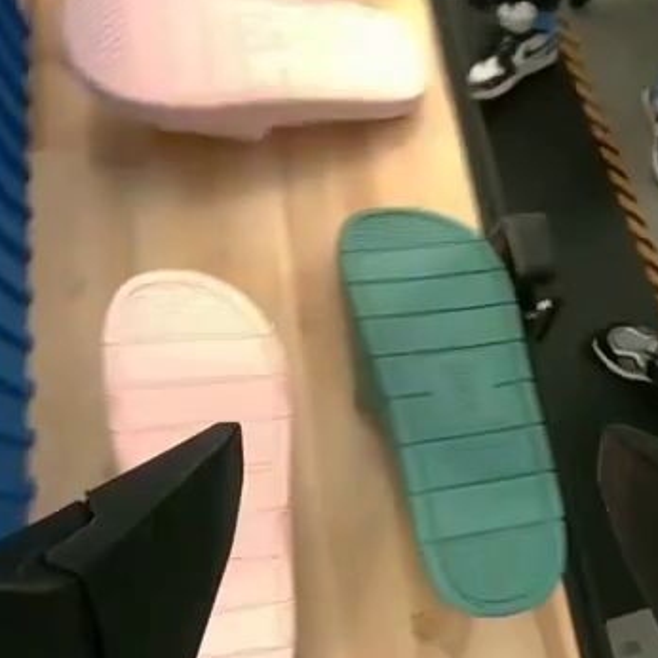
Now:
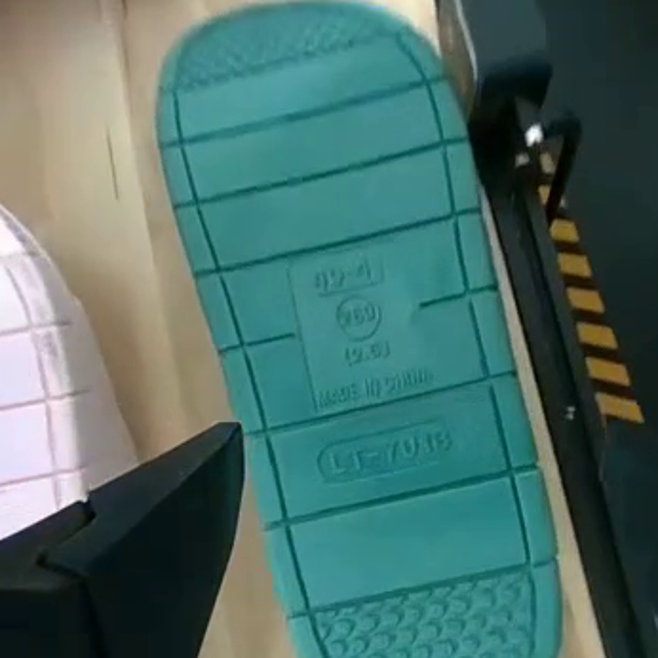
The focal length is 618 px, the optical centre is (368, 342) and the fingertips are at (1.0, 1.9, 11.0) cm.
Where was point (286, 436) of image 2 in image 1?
[427, 446]
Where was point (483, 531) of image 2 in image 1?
[525, 502]
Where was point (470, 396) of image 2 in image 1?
[520, 433]
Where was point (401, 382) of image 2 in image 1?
[485, 423]
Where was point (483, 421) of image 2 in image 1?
[526, 446]
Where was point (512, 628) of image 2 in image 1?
[539, 555]
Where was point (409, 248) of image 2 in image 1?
[489, 355]
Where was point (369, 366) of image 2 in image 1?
[469, 414]
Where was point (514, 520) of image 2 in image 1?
[540, 497]
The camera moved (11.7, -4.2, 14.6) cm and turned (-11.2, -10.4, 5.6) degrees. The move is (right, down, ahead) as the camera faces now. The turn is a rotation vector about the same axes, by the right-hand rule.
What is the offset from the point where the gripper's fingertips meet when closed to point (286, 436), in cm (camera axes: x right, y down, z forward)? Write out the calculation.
In image 1: (427, 446)
Lens distortion: small
Without the rotation = (427, 446) rotated by (11.2, 10.4, -5.6) degrees = (546, 314)
Shift in x = 546 - 286 = 260 px
Pixels from centre = 546 - 368 = 178 px
Depth = (focal length * move right - pixels from centre * move ahead) / shift = (618 * 11.7 - 178 * 14.6) / 260 = (7230.6 - 2598.8) / 260 = 4631.8 / 260 = 17.8 cm
Right of the camera = (x - centre x) * depth / focal length = (286 - 368) * 17.8 / 618 = -2.4 cm
Down from the camera = (y - centre y) * depth / focal length = (436 - 342) * 17.8 / 618 = 2.7 cm
Offset = (right, down, depth) - fingertips = (-2.4, 2.7, 17.8) - (1.0, 1.9, 11.0) = (-3.4, 0.8, 6.8) cm
Between the fingers? no
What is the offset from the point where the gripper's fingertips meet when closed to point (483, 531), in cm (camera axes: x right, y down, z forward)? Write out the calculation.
In image 1: (525, 502)
Lens distortion: small
Without the rotation = (525, 502) rotated by (11.2, 10.4, -5.6) degrees = (655, 362)
Shift in x = 655 - 483 = 172 px
Pixels from centre = 655 - 368 = 287 px
Depth = (focal length * move right - pixels from centre * move ahead) / shift = (618 * 11.7 - 287 * 14.6) / 172 = (7230.6 - 4190.2) / 172 = 3040.4 / 172 = 17.7 cm
Right of the camera = (x - centre x) * depth / focal length = (483 - 368) * 17.7 / 618 = 3.3 cm
Down from the camera = (y - centre y) * depth / focal length = (531 - 342) * 17.7 / 618 = 5.4 cm
Offset = (right, down, depth) - fingertips = (3.3, 5.4, 17.7) - (1.0, 1.9, 11.0) = (2.3, 3.5, 6.7) cm
Between the fingers? no
